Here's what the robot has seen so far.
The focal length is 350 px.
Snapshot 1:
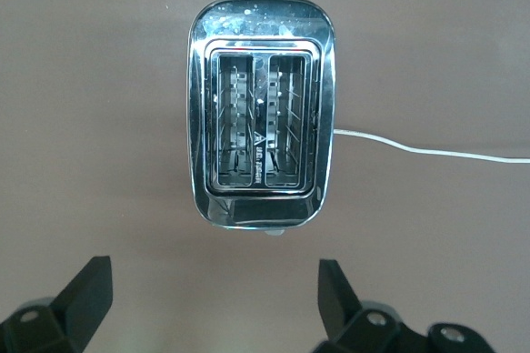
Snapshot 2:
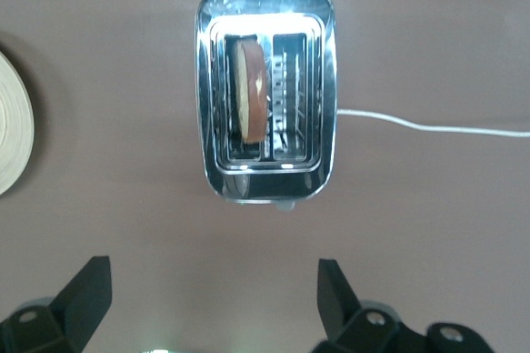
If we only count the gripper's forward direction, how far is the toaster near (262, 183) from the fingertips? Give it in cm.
24.2

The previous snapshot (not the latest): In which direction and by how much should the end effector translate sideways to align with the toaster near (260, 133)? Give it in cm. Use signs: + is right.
+3.3

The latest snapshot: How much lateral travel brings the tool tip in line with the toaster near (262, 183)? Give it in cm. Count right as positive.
+3.7

